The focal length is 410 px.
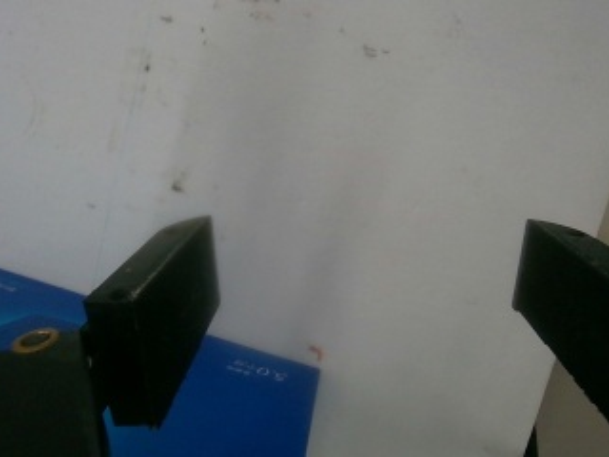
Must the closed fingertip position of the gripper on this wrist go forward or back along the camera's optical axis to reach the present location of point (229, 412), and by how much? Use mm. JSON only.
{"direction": "forward", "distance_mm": 74}

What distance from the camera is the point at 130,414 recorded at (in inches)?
2.96

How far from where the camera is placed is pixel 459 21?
9.41 inches

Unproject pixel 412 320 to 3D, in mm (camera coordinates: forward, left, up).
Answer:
(253, -67, -57)

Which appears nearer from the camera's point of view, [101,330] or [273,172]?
[101,330]

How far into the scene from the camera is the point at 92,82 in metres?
0.264

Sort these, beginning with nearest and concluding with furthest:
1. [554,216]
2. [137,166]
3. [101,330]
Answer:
[101,330] → [554,216] → [137,166]

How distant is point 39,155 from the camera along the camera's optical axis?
0.271m

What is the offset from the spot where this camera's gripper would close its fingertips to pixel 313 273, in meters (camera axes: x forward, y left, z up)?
(0.145, 0.010, -0.020)

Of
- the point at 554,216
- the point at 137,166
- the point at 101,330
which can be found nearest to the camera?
the point at 101,330

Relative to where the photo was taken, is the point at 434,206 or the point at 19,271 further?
the point at 19,271

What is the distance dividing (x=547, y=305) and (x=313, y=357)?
18.9 centimetres

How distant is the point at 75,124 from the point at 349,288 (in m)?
0.201

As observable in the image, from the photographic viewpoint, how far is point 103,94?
0.264m

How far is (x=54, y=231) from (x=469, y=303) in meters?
0.267

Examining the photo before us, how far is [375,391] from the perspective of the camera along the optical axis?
0.258m

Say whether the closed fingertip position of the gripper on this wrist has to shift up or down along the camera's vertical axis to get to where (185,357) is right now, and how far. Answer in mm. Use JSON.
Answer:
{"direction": "down", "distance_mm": 20}

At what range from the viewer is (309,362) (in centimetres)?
26.1

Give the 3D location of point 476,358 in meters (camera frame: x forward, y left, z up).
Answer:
(0.251, -0.107, -0.081)

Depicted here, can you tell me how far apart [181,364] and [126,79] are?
22.9 centimetres

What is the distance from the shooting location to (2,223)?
0.909 feet

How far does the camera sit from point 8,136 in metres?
0.273

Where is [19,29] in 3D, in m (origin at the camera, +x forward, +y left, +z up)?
(0.267, 0.178, 0.125)

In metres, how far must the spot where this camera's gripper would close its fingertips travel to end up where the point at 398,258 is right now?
0.145

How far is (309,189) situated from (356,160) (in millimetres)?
34

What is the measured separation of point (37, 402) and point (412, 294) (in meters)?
0.223

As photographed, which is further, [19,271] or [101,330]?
[19,271]
